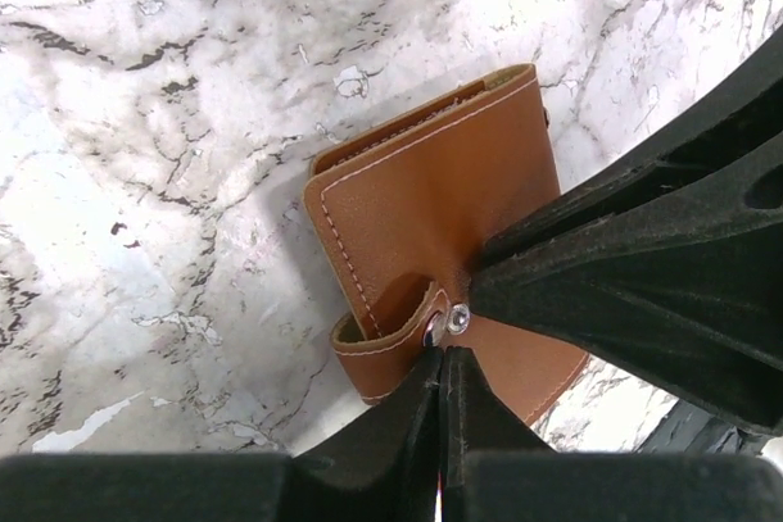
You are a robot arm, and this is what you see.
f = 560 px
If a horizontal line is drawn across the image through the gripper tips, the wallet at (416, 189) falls above it.
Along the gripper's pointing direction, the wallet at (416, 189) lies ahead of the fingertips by 2.2 cm.
